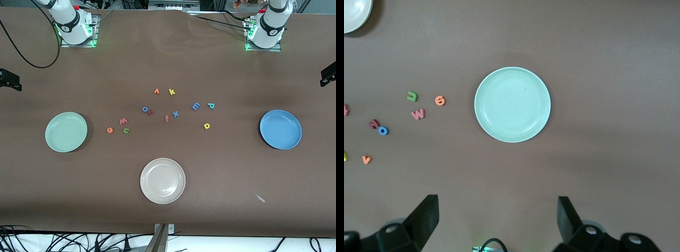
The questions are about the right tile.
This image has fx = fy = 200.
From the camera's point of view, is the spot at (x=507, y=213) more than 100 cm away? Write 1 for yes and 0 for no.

0

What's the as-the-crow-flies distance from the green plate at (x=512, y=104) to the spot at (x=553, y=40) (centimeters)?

About 19.3 cm.

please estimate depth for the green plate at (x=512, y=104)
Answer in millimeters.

About 549 mm.

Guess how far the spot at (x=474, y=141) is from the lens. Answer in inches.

About 23.0 in.

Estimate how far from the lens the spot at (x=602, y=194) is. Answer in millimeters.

About 607 mm.

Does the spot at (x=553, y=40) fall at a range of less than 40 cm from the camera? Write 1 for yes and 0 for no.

0

